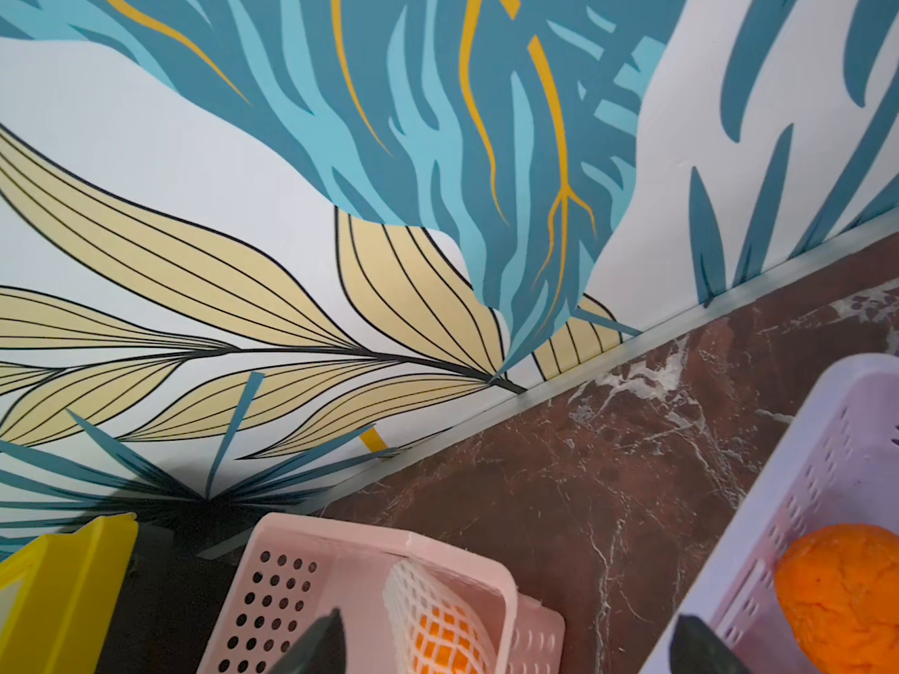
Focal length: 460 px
> Which side of centre, right or left, is the only one the orange seen at (868, 600) is absent from?
Left
> Where would you grab the pink basket seen at (312, 566), its left or right side, to pull it out toward the nearest side edge of the image?
Left
> If x were measured leftward from the right edge, which of the orange seen at (868, 600) and the image centre would have the higher x, the centre or the object?
The centre
